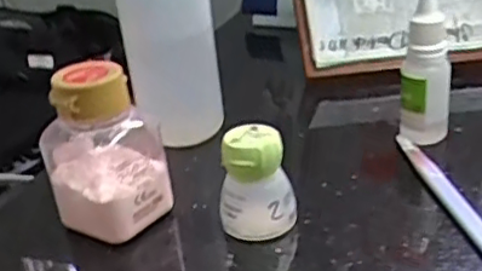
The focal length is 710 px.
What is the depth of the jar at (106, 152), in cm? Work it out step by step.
Opposite edges: (77, 62), (128, 240)
Physical size ≈ 8.2 cm
Apparent size = √((128 - 77)² + (240 - 62)²) = 185 px
Depth = focal length × physical size / apparent size = 710 × 8.2 / 185 = 31.5 cm
